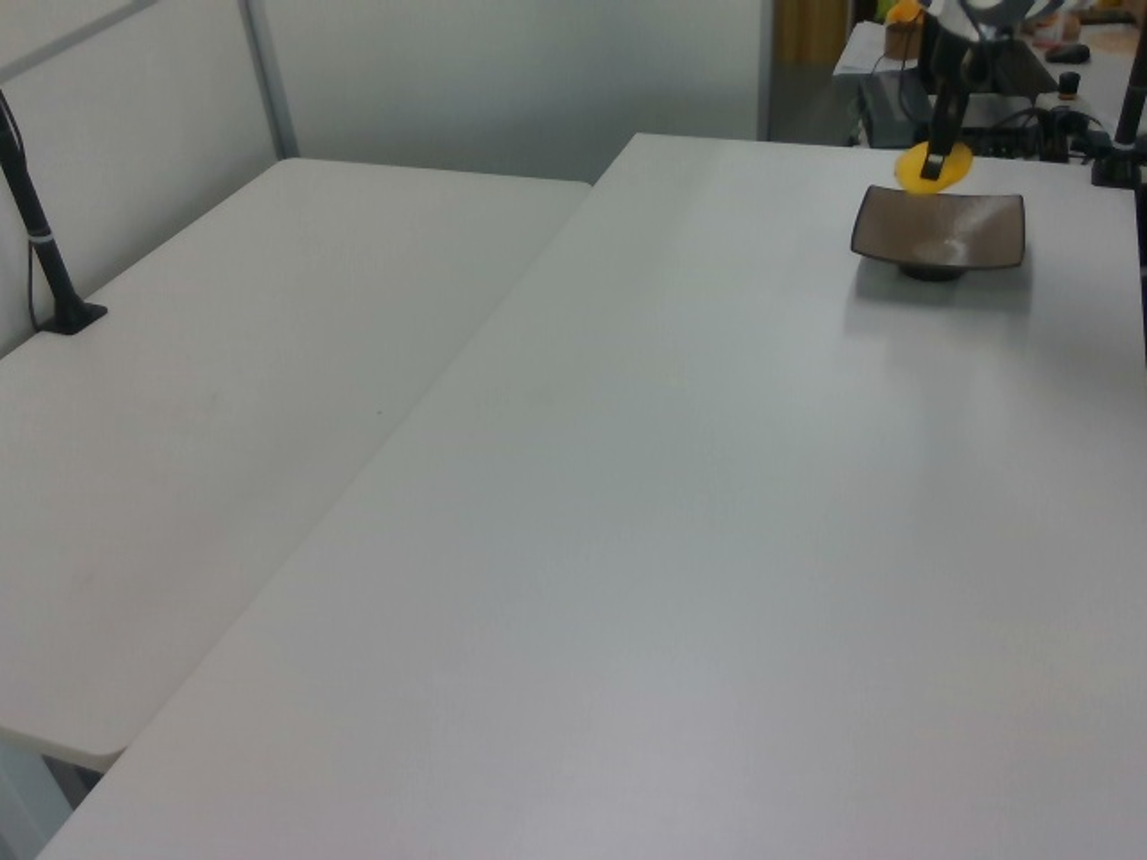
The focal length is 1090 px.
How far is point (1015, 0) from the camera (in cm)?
107.3
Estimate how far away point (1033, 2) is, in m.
1.072
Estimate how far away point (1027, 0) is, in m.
1.067
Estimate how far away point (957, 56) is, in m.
1.255
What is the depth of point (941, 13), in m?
1.251
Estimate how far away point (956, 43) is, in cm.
125.3
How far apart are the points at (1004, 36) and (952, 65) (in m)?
0.061
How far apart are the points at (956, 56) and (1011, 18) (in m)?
0.167
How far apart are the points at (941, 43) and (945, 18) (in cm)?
3.1
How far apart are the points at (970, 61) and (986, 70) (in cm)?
2.5
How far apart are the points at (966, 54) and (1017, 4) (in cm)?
18.2
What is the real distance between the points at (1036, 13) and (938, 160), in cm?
24.9
